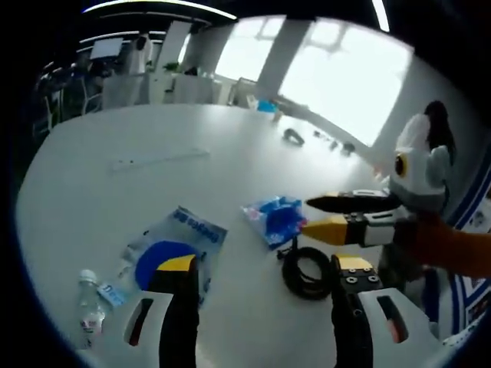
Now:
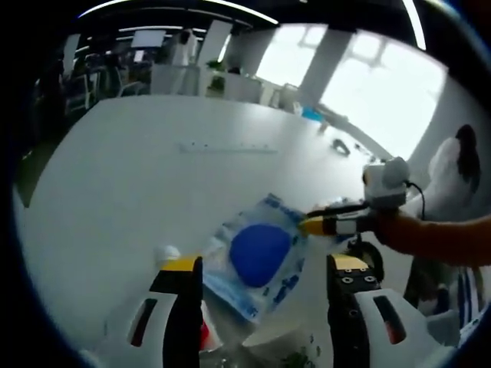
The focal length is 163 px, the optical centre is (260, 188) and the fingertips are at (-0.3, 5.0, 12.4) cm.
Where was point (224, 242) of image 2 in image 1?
[131, 262]
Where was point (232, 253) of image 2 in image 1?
[137, 272]
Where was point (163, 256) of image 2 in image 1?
[82, 279]
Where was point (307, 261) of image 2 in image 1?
[216, 278]
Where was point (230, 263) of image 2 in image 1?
[136, 282]
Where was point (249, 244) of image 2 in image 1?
[154, 262]
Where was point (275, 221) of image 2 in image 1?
[181, 237]
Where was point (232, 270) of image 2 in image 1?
[137, 289]
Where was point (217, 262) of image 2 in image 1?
[124, 282]
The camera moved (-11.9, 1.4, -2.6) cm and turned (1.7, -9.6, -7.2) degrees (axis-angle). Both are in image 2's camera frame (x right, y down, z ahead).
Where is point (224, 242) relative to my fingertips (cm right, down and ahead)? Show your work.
In image 1: (131, 262)
Lens distortion: too large to triangulate
Depth ~ 21.2 cm
Right of the camera ~ -5.0 cm
Down from the camera ~ 7.4 cm
Offset = (right, down, depth) - fingertips = (-5.0, 7.4, 21.2) - (-0.3, 5.0, 12.4) = (-4.7, 2.4, 8.8) cm
Would closing now pinch that exact spot? no
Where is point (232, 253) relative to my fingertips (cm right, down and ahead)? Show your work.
In image 1: (137, 272)
Lens distortion: too large to triangulate
Depth ~ 20.4 cm
Right of the camera ~ -3.8 cm
Down from the camera ~ 8.7 cm
Offset = (right, down, depth) - fingertips = (-3.8, 8.7, 20.4) - (-0.3, 5.0, 12.4) = (-3.5, 3.7, 8.0) cm
Would closing now pinch that exact spot? no
